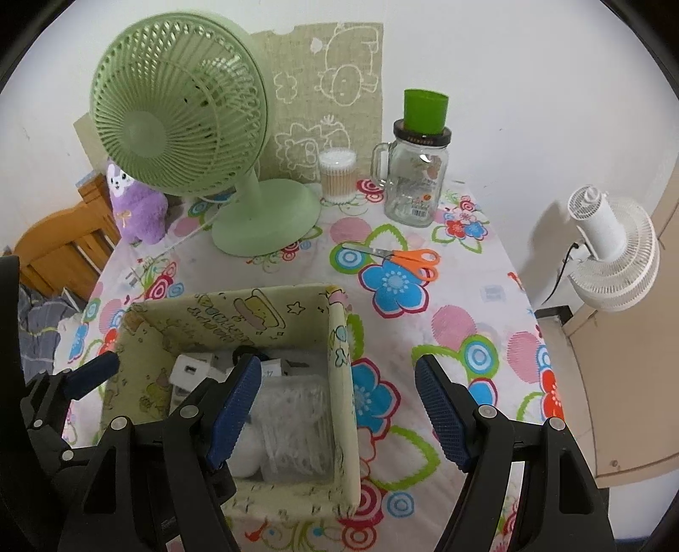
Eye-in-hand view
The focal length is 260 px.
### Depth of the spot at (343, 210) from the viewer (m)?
0.386

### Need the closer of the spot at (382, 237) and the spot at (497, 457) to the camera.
spot at (497, 457)

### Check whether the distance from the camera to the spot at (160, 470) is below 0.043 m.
No

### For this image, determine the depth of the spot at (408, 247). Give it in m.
0.336

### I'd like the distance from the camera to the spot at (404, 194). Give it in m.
0.317

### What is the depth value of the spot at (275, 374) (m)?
0.208

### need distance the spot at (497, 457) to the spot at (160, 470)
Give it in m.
0.112

